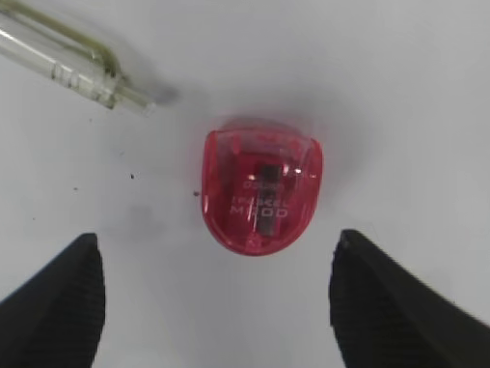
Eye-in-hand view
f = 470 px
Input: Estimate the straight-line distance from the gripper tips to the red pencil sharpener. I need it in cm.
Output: Approximately 3 cm.
